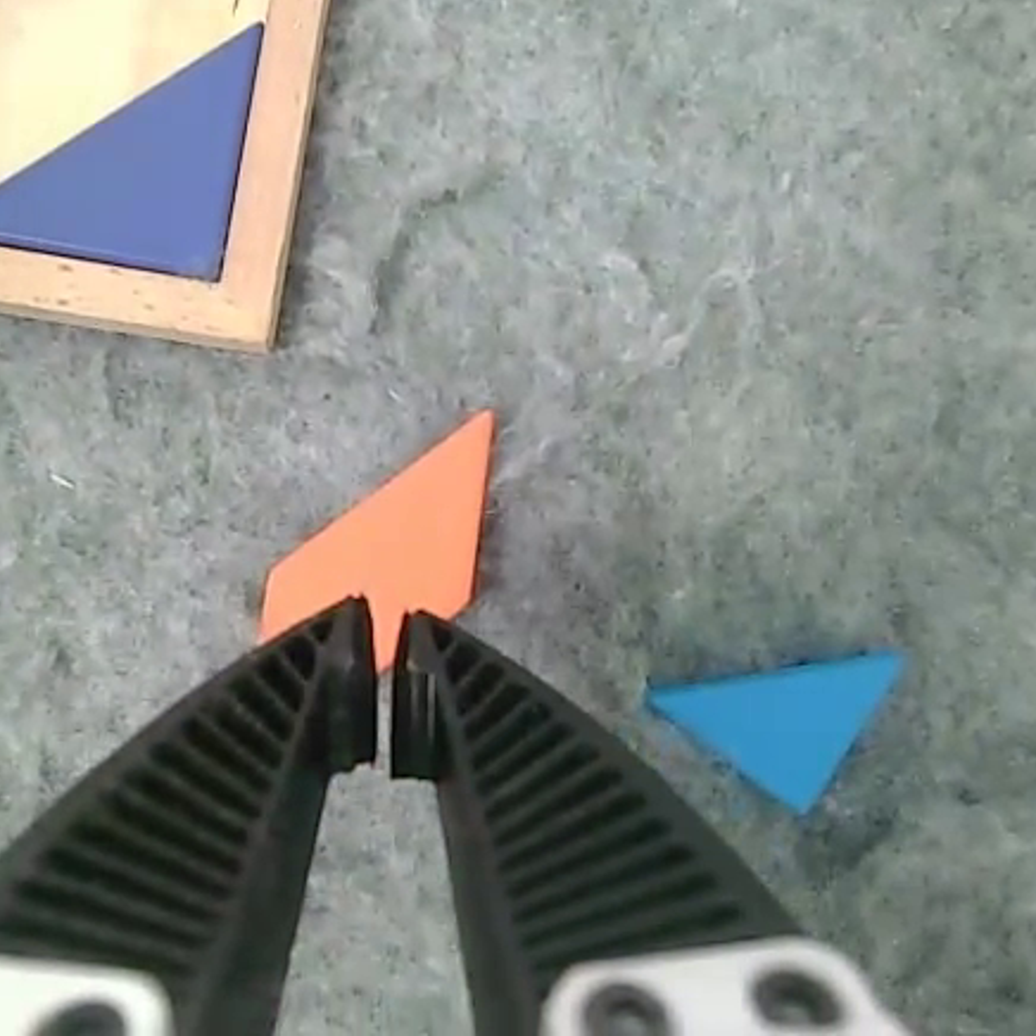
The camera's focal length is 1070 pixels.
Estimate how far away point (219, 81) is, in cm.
19.0
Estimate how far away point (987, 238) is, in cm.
21.2
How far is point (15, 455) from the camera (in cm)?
18.9
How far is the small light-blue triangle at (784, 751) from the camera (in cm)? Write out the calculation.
Actual size: about 2.5 cm
Edges: (772, 671), (794, 812)
Size in pixels = sqrt((794 - 772)^2 + (812 - 671)^2) = 143 px
Distance from the camera = focal length * actual size / size in pixels = 1070 * 2.5 / 143 = 18.7 cm
